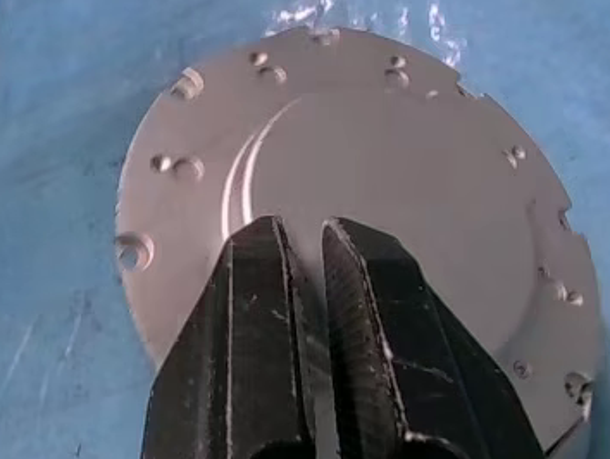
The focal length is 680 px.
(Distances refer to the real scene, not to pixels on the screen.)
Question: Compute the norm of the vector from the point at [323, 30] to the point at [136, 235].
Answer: 0.058 metres

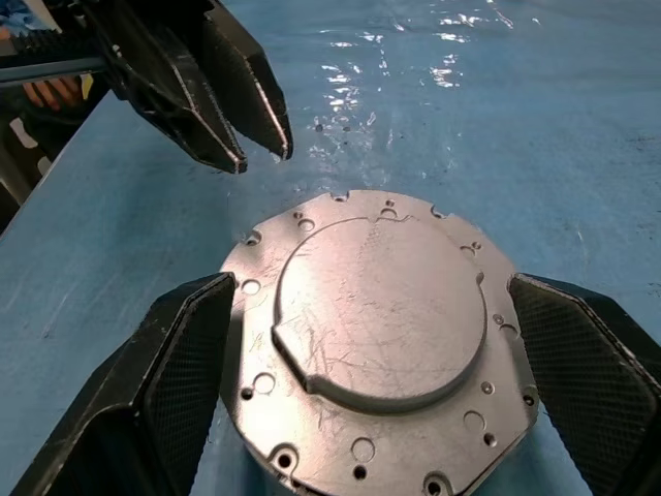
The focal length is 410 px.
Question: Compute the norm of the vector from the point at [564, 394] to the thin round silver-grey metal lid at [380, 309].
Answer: 0.040 metres

